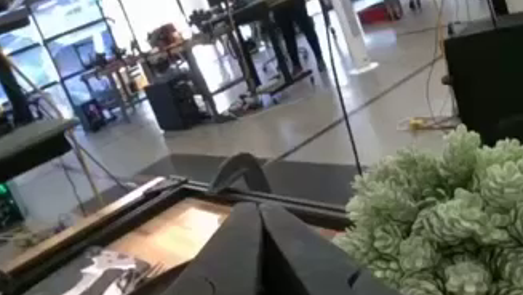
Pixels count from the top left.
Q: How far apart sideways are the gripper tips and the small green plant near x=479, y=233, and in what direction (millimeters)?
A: right 126
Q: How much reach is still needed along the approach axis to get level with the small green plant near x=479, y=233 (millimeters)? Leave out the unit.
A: 135
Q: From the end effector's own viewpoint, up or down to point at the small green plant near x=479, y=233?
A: down
